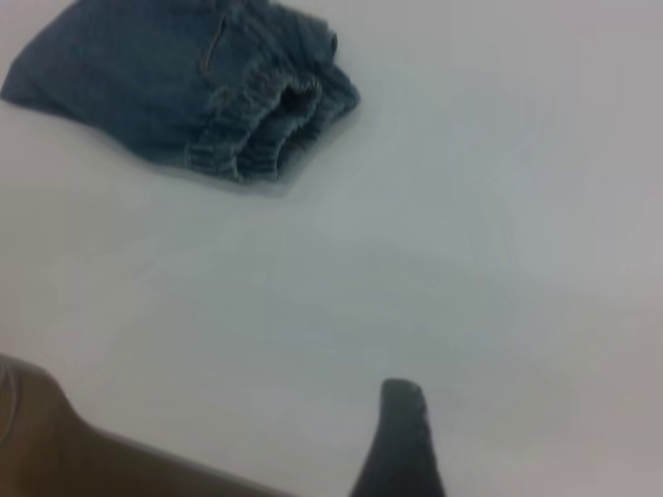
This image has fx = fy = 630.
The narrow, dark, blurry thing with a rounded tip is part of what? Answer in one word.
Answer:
Gripper
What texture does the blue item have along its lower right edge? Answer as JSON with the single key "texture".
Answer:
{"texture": "gathered and wrinkled"}
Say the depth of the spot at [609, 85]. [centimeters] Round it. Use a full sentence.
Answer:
The distance between the lens and the spot at [609, 85] is 58 cm.
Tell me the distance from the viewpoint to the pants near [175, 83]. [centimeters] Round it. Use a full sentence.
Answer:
Looking through the camera, the pants near [175, 83] is about 54 cm away.
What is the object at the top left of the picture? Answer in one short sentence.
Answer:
It is a folded denim garment.
